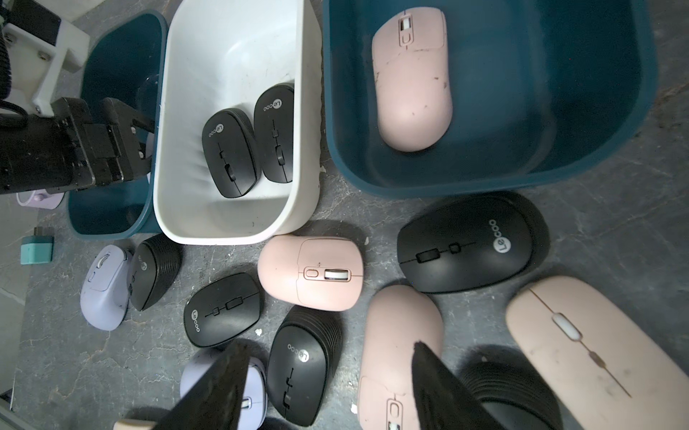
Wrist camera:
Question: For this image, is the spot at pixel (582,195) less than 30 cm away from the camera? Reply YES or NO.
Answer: YES.

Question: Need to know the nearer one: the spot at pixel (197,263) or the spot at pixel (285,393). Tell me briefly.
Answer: Closer: the spot at pixel (285,393)

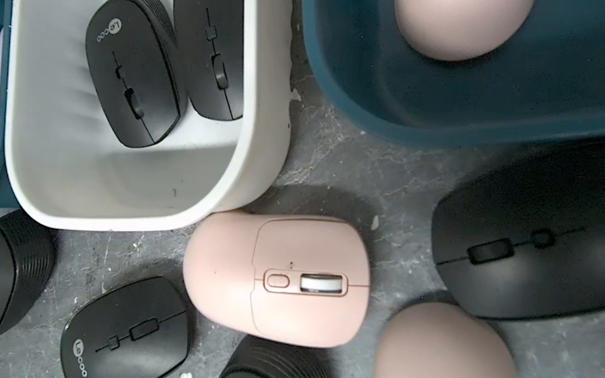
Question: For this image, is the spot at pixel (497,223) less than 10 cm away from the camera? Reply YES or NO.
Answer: NO.

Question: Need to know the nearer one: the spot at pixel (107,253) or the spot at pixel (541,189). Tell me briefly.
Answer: Closer: the spot at pixel (541,189)

